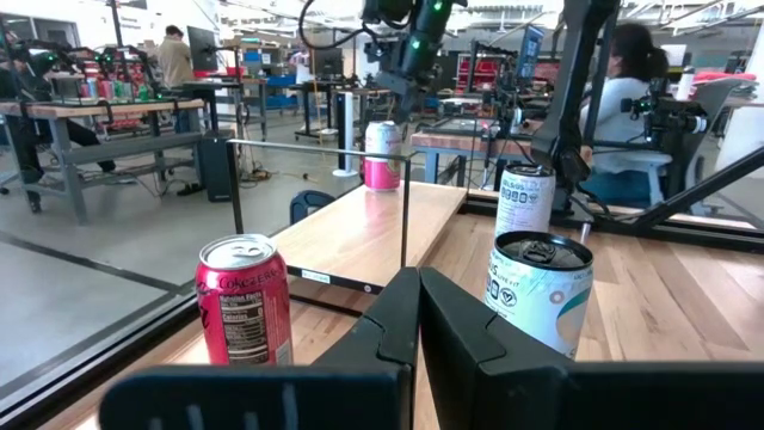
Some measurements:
1. Once the image is turned upside down by a half-turn rotation, is the pale can at column 540, row 282 on the left or right of the red can at column 242, row 288?
left
2. Printed on a clear overhead transparency and flipped over, which side of the pale can at column 540, row 282 would the red can at column 242, row 288 show up on, left or right?
right
